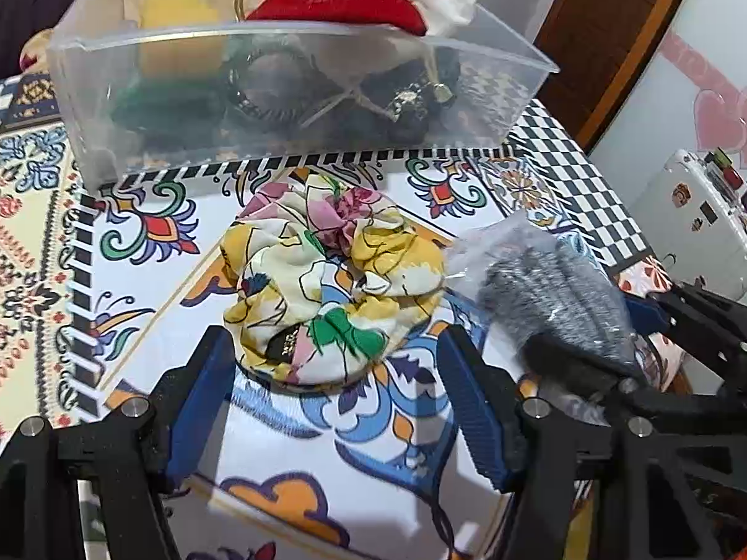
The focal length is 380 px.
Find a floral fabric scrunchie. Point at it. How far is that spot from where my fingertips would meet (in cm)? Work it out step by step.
Where the fingertips would meet: at (335, 333), depth ≈ 13.1 cm
Floral fabric scrunchie: at (310, 320), depth ≈ 12.2 cm
Ahead = object depth − fingertip depth = 12.2 − 13.1 = -0.9 cm
Right of the fingertips ≈ -0.8 cm
Down from the fingertips ≈ -0.7 cm
Total distance = √(ahead² + right² + down²) = √((-0.9)² + (-0.8)² + (-0.7)²) = 1.4 cm
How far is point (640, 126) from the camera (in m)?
0.991
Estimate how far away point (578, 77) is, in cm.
170.1
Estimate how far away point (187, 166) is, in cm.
17.0
